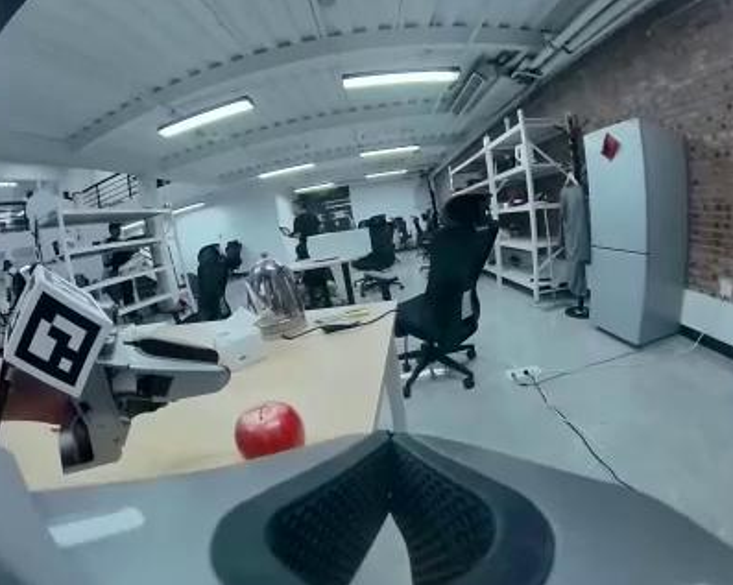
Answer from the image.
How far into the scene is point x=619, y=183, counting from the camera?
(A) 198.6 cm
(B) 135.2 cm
B
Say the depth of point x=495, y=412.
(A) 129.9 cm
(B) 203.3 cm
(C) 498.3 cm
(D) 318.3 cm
A
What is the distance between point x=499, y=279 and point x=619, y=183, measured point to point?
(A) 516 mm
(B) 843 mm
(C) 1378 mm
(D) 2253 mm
D
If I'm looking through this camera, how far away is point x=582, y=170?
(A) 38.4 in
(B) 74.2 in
B
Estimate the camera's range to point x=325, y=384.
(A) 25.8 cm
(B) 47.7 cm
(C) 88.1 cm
B
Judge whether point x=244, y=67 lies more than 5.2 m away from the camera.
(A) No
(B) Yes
A
